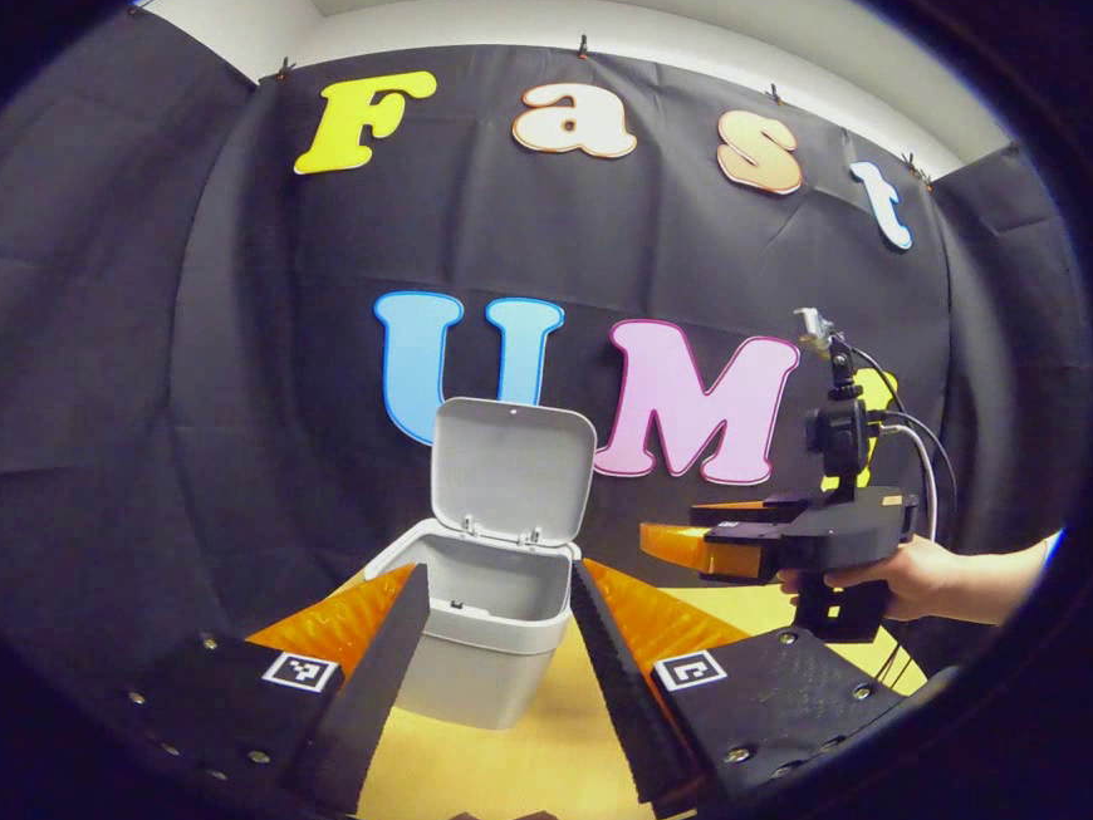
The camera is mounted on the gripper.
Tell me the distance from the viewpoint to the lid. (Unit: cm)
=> 47.5 cm
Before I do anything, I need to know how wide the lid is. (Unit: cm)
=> 19.9 cm
